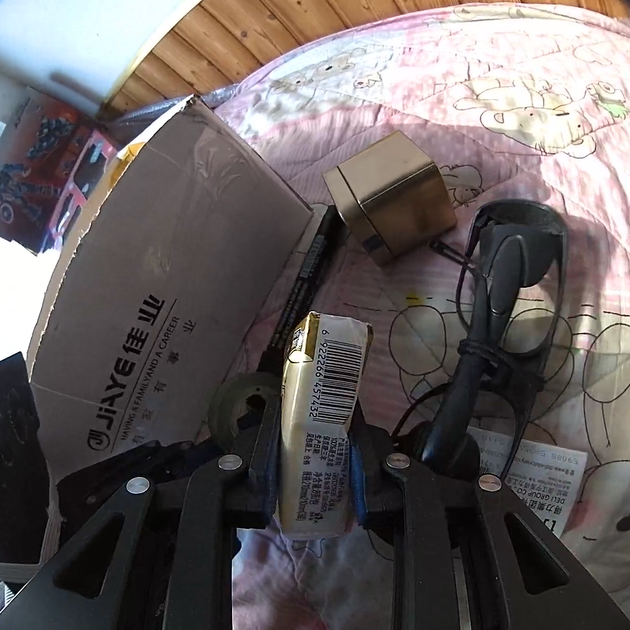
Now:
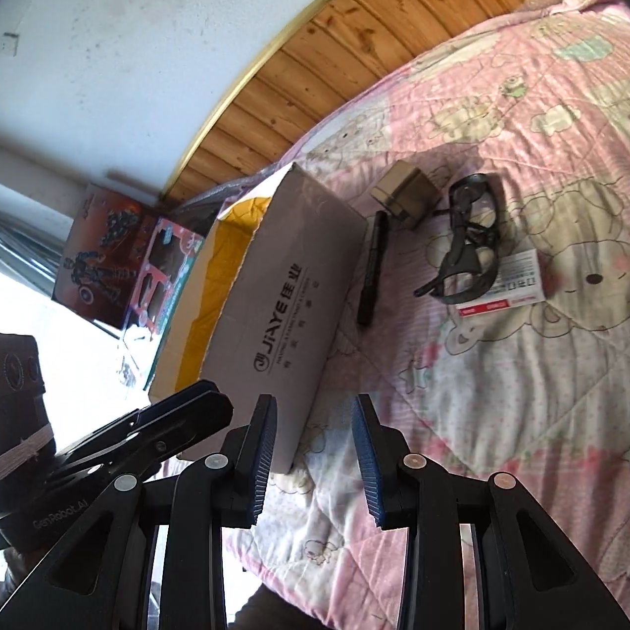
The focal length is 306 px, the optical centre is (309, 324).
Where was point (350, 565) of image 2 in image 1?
out of view
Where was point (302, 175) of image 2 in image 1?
[203, 121]
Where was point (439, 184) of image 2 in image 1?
[458, 195]
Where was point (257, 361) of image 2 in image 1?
[92, 438]
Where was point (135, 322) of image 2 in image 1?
[51, 247]
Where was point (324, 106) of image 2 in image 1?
[316, 28]
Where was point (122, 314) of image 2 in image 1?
[41, 236]
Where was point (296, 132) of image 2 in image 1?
[270, 52]
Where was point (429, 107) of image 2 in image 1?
[467, 65]
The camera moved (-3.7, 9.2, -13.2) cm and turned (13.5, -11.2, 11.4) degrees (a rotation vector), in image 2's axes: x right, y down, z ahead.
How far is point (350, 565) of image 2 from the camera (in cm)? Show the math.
Same point in image 1: out of view, so can't triangulate
Depth ~ 19.3 cm
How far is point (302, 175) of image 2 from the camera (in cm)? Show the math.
Same point in image 1: (203, 121)
Lens distortion: too large to triangulate
Depth ~ 29.0 cm
